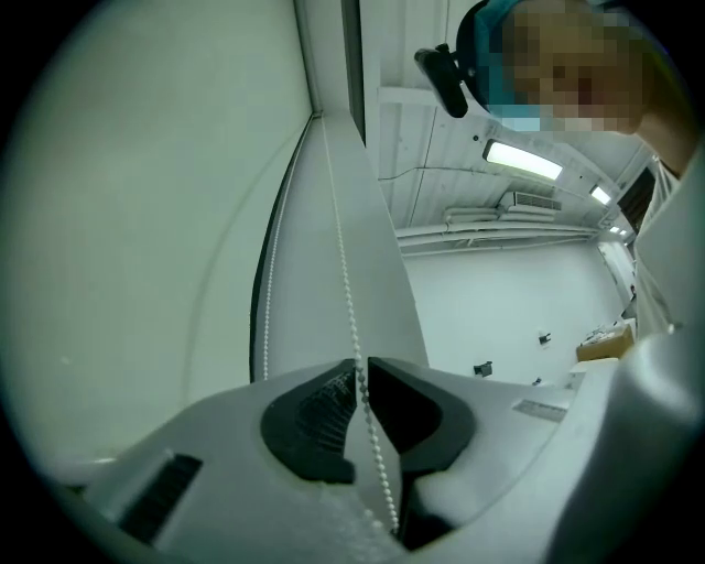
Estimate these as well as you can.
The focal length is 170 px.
Along the depth axis, the spot at column 432, row 300 lies beyond the spot at column 322, row 137 by 1.19 m.
The scene depth at the spot at column 308, row 150 is 0.46 m.
A straight line from the spot at column 367, row 137 to the spot at column 432, row 300 would be 1.62 m long.
As far as I can tell, the spot at column 367, row 137 is 0.93 m from the camera.
The 3D distance between the spot at column 308, row 150 and the spot at column 435, row 332 comes to 1.76 m.
